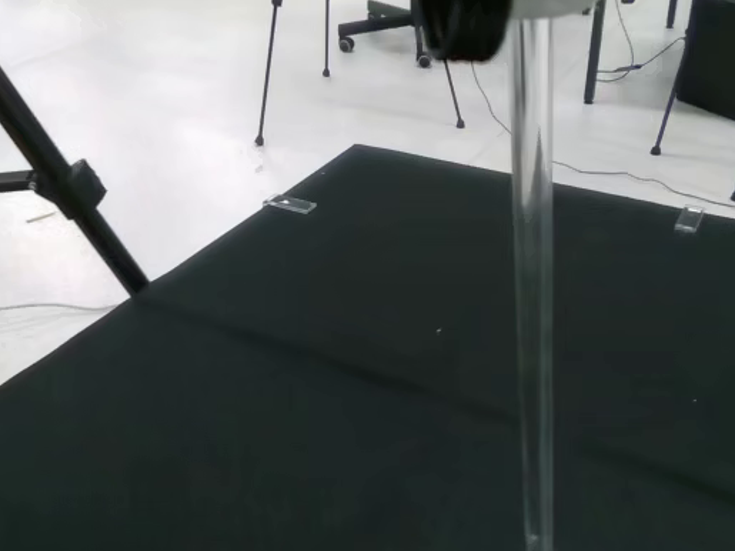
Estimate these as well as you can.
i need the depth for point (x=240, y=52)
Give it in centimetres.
approximately 360.6 cm
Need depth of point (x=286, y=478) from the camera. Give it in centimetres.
approximately 50.8 cm
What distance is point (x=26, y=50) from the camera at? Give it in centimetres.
approximately 369.0 cm
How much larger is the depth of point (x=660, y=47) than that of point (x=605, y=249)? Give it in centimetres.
approximately 278.5 cm
